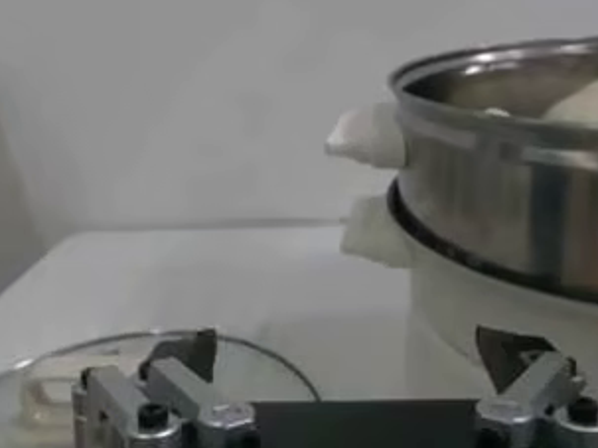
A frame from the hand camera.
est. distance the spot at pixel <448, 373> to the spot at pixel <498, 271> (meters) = 0.090
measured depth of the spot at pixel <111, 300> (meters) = 0.619
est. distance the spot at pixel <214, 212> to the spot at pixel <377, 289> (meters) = 0.255
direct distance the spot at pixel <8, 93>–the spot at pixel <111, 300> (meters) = 0.303
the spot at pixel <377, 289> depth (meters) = 0.598
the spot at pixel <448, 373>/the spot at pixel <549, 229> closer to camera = spot at pixel <549, 229>
